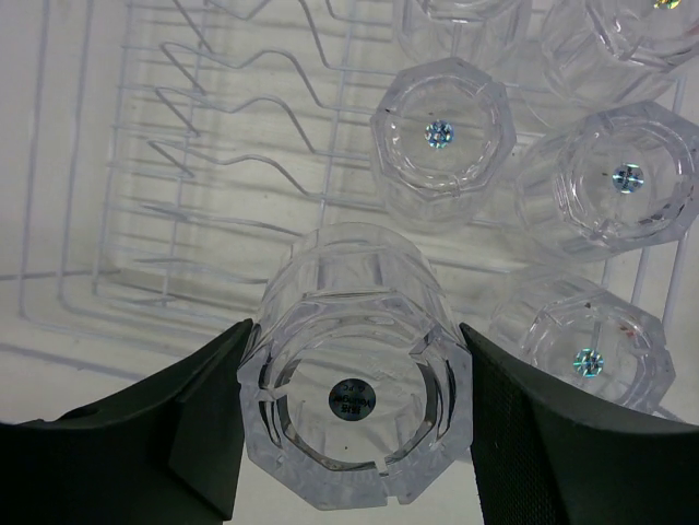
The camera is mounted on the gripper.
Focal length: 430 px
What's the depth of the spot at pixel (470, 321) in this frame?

30.7 centimeters

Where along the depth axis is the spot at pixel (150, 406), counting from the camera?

7.5 centimeters

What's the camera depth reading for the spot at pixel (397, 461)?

11.1 centimeters

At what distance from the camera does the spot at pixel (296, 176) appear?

32.1 centimeters

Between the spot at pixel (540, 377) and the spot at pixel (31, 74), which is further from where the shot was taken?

the spot at pixel (31, 74)

